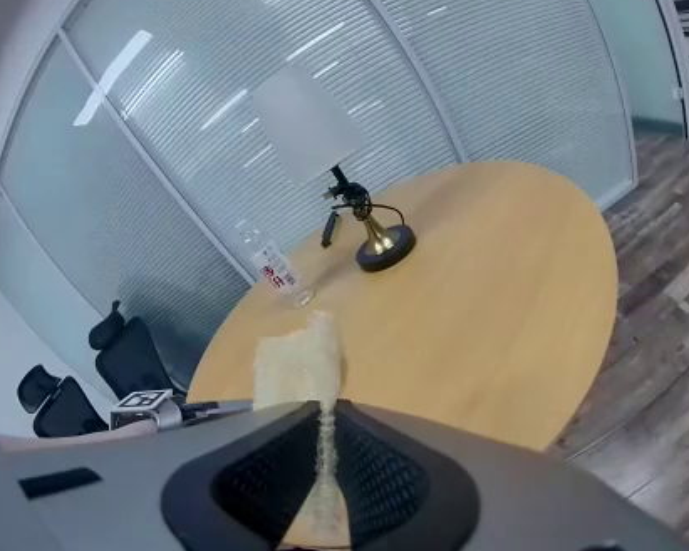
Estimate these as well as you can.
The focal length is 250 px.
closer one? the spot at pixel (193, 283) / the spot at pixel (264, 64)
[1] the spot at pixel (193, 283) [2] the spot at pixel (264, 64)
2
In terms of distance from the camera, does the spot at pixel (357, 367) exceed the spot at pixel (267, 458)?
[1] No [2] Yes
2
Depth of the spot at pixel (287, 211) from the viewer?
[1] 636 mm [2] 2692 mm [3] 1664 mm [4] 1028 mm
4
What's the range from the camera to the spot at pixel (530, 198)?
[1] 96 mm [2] 377 mm [3] 190 mm
2
Tell me how far into the scene the spot at pixel (562, 250) sits, measured from the camera.
[1] 444 mm [2] 749 mm [3] 263 mm [4] 1266 mm
3
What distance is there between the spot at pixel (562, 250) and the spot at pixel (193, 283)?
[1] 433 mm [2] 775 mm [3] 1386 mm
3
